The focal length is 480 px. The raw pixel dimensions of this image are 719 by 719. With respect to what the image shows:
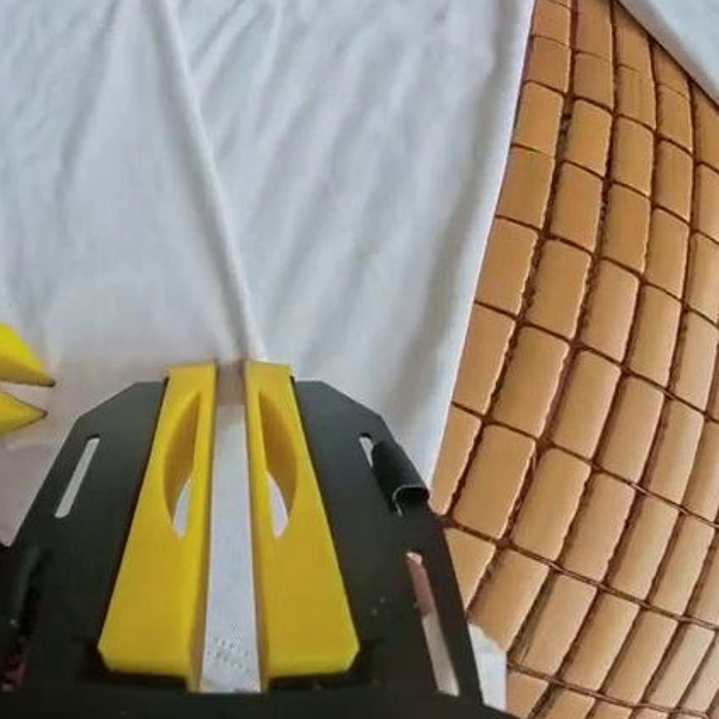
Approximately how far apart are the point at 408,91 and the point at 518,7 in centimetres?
9.1

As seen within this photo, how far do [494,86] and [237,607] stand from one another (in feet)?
0.787

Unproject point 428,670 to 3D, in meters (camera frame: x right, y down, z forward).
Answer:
(0.012, 0.042, 0.059)

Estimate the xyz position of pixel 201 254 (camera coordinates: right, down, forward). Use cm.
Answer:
(-6.2, -4.3, 18.1)

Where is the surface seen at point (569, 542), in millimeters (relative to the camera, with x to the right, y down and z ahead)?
(80, 65, 164)

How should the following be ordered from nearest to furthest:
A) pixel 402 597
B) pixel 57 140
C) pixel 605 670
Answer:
pixel 402 597, pixel 605 670, pixel 57 140

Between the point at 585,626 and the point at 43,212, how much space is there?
287mm

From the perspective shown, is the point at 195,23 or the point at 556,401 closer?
the point at 556,401

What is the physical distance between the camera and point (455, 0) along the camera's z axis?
21.3cm

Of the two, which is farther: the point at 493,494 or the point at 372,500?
the point at 493,494

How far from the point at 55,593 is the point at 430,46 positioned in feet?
0.819

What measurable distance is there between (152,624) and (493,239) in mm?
175

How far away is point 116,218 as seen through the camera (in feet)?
0.598

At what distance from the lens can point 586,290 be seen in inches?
7.23

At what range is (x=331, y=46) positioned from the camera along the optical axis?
0.204m

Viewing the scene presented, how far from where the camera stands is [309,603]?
0.064 metres

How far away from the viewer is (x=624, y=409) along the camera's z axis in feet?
0.569

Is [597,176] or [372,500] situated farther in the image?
[597,176]

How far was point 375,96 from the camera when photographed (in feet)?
0.649

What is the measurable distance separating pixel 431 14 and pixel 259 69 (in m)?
0.094

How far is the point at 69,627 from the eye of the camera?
0.051 m

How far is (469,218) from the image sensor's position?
0.611 ft

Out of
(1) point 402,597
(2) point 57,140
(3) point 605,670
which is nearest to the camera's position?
(1) point 402,597
